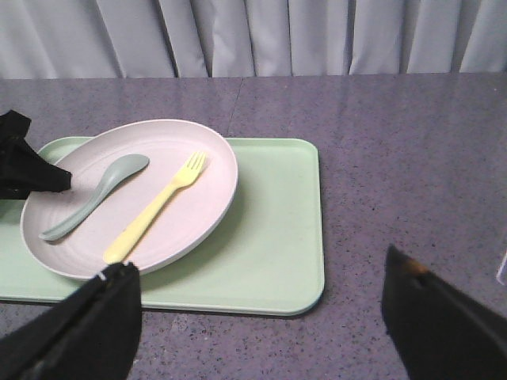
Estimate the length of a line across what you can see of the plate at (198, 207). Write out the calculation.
Actual size ~ 23.2 cm
Edge pixels: (29, 251), (231, 150)
Size in pixels = sqrt((231 - 29)**2 + (251 - 150)**2) = 226 px
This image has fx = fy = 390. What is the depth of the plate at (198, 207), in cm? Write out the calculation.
Depth = focal length * actual size / size in pixels = 390 * 23.2 / 226 = 40.0 cm
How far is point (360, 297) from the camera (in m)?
0.341
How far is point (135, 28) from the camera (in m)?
0.707
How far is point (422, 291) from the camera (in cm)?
9.1
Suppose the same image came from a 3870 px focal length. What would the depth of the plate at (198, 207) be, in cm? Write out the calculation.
Depth = focal length * actual size / size in pixels = 3870 * 23.2 / 226 = 397.3 cm
